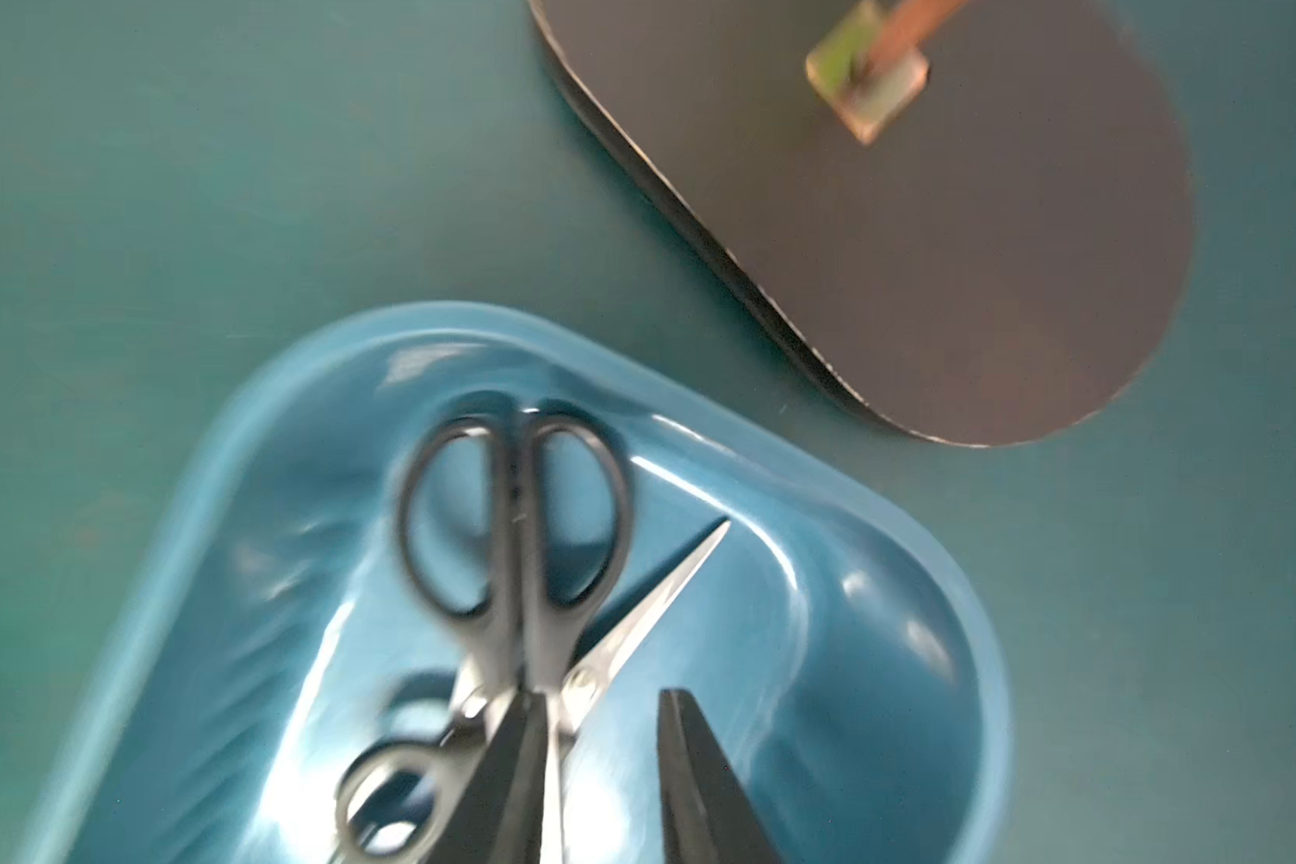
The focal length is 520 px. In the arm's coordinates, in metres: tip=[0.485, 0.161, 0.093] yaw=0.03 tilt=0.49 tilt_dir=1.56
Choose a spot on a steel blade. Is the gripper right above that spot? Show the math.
Steel blade: pixel (650, 605)
Where the gripper would land: (579, 632)
Error right in the image: about 0.022 m
Error up in the image: about 0.003 m
Image right, in the arm's axes = (cos(yaw), sin(yaw)) = (cos(0.03), sin(0.03)) = (1.000, 0.030)
Image up, in the arm's axes = (-sin(yaw), cos(yaw)) = (-0.030, 1.000)
Move = error right * image right + error up * image up = 0.022 * (1.000, 0.030) + 0.003 * (-0.030, 1.000) = (0.022, 0.004) m
Goal = tip + move = (0.485, 0.161) + (0.022, 0.004) = (0.507, 0.165) m
Length of the move = sqrt(0.022^2 + 0.004^2) = 0.022 m
Lined up (within 0.02 m)? 0.022 >= 0.02, so no
